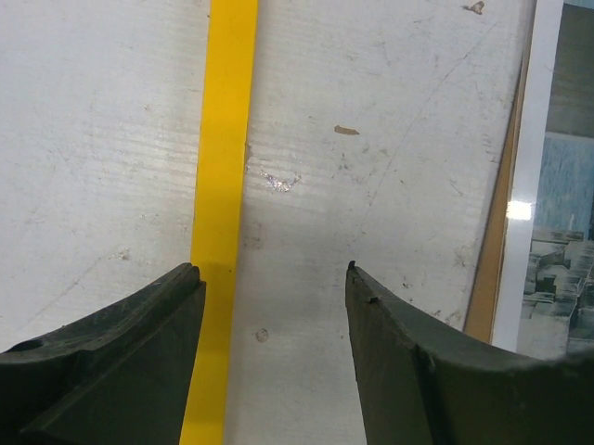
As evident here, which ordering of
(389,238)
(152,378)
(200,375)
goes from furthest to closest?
(389,238)
(200,375)
(152,378)

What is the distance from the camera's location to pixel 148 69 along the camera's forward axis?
0.620ft

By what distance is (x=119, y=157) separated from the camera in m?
0.189

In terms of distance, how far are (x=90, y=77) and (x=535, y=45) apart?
0.722 ft

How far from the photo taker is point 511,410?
44 millimetres

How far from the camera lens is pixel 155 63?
0.621 ft

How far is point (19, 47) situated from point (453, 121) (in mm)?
212

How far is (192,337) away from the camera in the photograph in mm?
130

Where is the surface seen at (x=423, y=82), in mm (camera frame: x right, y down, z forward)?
(64, -70, 204)

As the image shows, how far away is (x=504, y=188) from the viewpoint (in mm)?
208

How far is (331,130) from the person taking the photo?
200mm

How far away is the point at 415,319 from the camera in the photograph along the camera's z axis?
0.303 feet

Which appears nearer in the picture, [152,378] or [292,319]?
[152,378]

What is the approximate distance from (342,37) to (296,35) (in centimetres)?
2.3

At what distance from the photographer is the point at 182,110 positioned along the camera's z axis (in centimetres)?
19.1

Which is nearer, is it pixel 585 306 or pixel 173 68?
pixel 173 68

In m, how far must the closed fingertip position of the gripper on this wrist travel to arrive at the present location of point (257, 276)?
0.050

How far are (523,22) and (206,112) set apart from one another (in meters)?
0.168

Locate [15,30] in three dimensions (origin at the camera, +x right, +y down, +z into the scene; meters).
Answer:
(-0.131, -0.090, 0.182)

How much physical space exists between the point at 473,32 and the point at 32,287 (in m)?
0.252

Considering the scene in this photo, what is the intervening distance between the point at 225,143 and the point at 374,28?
94mm

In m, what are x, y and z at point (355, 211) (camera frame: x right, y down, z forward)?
(0.029, -0.005, 0.202)

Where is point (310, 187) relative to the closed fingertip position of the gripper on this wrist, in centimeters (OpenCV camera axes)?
(1.6, -3.6, 5.0)

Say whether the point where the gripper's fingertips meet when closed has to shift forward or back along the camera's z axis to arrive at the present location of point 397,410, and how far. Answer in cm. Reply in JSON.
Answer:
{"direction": "back", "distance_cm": 7.2}

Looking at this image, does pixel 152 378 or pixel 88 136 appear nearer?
pixel 152 378

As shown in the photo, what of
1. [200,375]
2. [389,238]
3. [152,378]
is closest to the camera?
[152,378]

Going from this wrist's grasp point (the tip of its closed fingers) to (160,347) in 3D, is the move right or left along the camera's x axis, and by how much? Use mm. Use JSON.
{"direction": "left", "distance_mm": 25}
